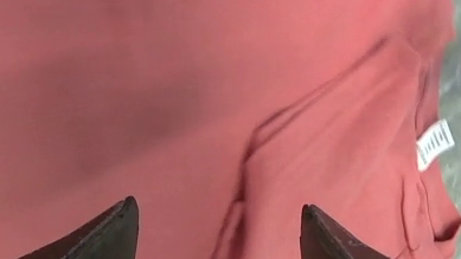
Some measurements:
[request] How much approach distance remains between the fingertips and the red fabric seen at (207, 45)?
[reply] 0.099 m
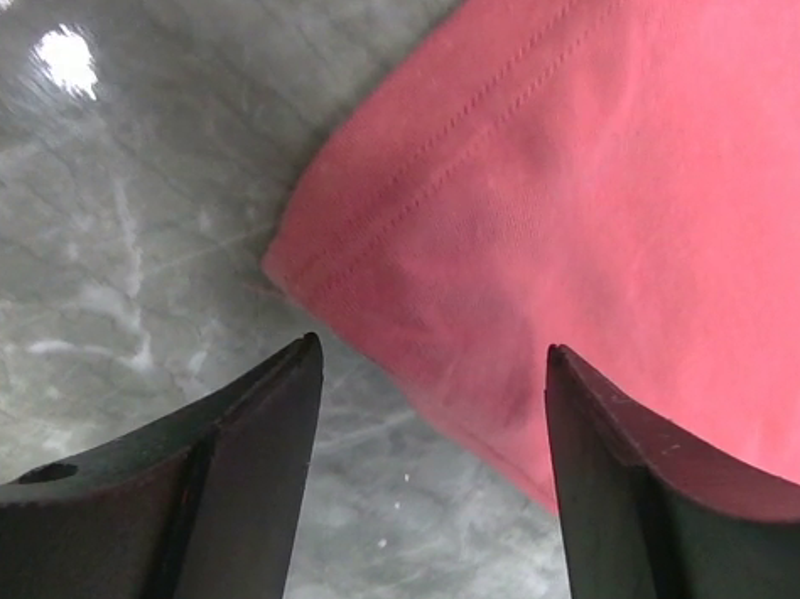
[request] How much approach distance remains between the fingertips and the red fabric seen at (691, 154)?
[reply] 0.052 m
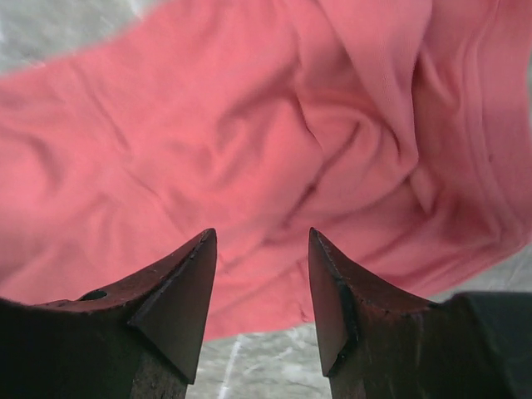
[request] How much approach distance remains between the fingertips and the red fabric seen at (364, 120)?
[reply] 0.082 m
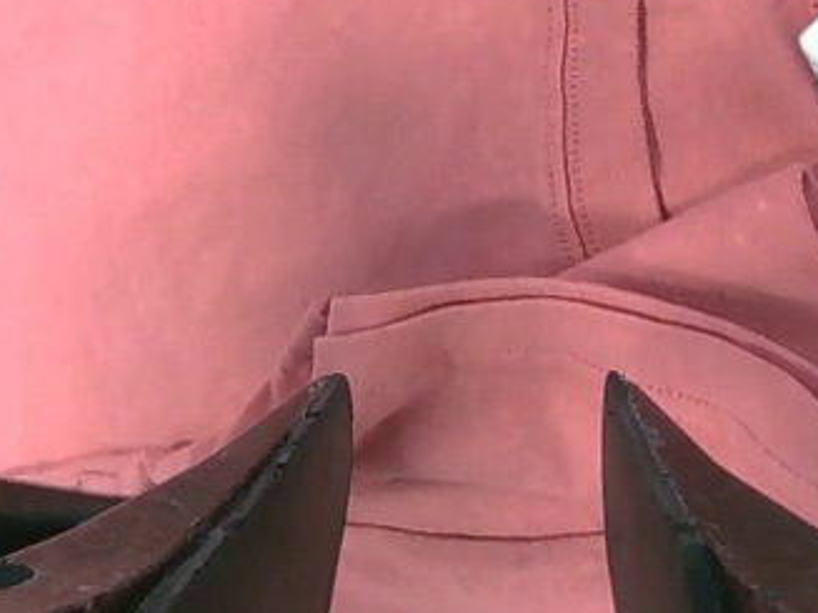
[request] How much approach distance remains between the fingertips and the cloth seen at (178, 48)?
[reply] 0.141 m
